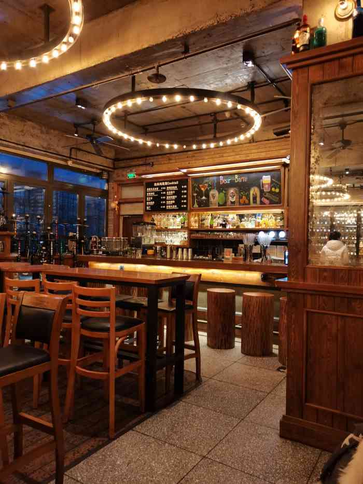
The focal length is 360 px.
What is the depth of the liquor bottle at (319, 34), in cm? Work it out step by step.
Edges: (320, 18), (320, 47)
Real size ≈ 19.5 cm
Size in the image = 47 - 18 = 29 px
Distance = focal length * real size / size in the image = 360 * 19.5 / 29 = 242.1 cm
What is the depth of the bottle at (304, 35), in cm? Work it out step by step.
Edges: (305, 14), (303, 50)
Real size ≈ 26.1 cm
Size in the image = sqrt((305 - 303)^2 + (50 - 14)^2) = 36 px
Distance = focal length * real size / size in the image = 360 * 26.1 / 36 = 261.0 cm
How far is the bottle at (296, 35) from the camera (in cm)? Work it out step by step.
Edges: (298, 21), (297, 53)
Real size ≈ 22.0 cm
Size in the image = sqrt((298 - 297)^2 + (53 - 21)^2) = 32 px
Distance = focal length * real size / size in the image = 360 * 22.0 / 32 = 247.5 cm
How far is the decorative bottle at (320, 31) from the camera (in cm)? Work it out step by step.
Edges: (321, 17), (321, 47)
Real size ≈ 19.8 cm
Size in the image = 47 - 17 = 30 px
Distance = focal length * real size / size in the image = 360 * 19.8 / 30 = 237.6 cm
